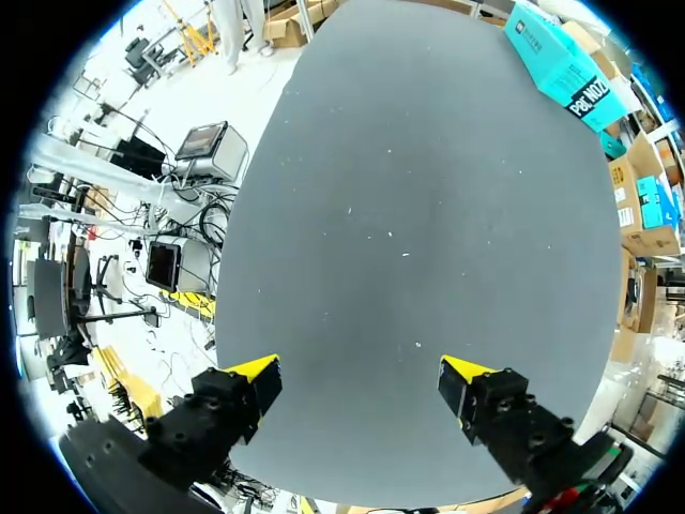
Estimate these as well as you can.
pixel (486, 221) observed depth: 0.23 m
pixel (354, 363) observed depth: 0.23 m
pixel (520, 333) observed depth: 0.22 m
pixel (200, 116) observed depth: 1.08 m
pixel (313, 82) observed depth: 0.25 m
pixel (535, 386) observed depth: 0.21 m
